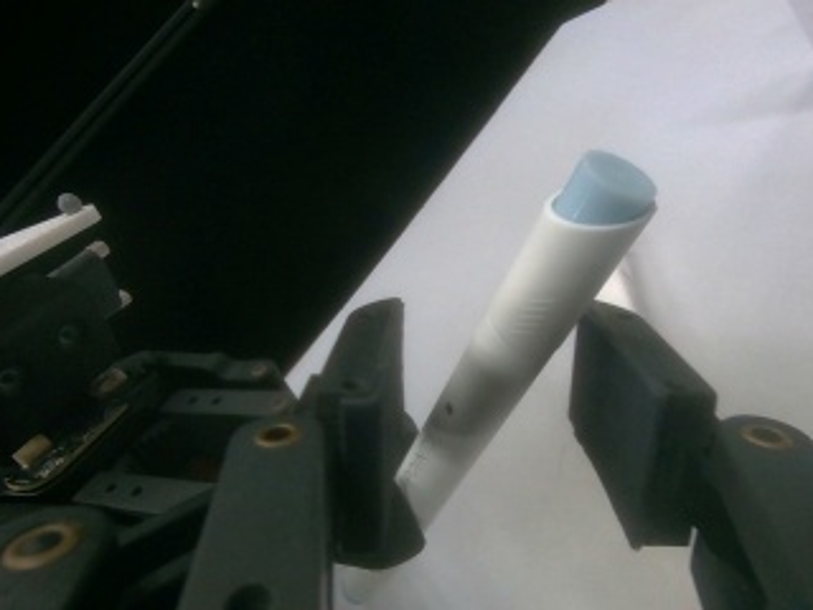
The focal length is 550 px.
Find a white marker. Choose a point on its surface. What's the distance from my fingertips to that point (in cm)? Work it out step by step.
Where the fingertips would meet: at (482, 337), depth ≈ 11.2 cm
White marker: at (595, 217), depth ≈ 7.2 cm
Forward = object depth − fingertip depth = 7.2 − 11.2 = -4.0 cm
Right of the fingertips ≈ 1.2 cm
Down from the fingertips ≈ -1.8 cm
Total distance = √(forward² + right² + down²) = √((-4.0)² + 1.2² + (-1.8)²) = 4.5 cm
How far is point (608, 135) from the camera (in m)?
0.36
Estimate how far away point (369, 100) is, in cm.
119.3
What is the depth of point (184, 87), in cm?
106.1
